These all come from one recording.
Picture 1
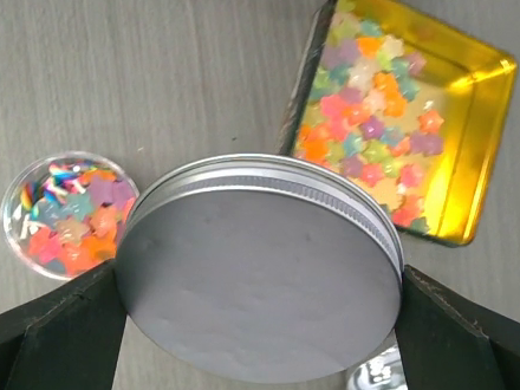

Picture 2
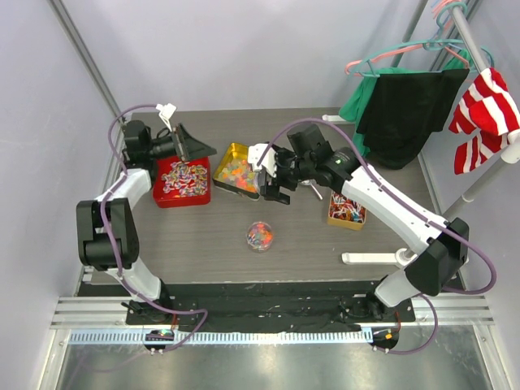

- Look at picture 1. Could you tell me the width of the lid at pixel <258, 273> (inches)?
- 3.0 inches.
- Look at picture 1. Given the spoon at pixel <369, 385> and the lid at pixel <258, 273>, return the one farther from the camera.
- The spoon.
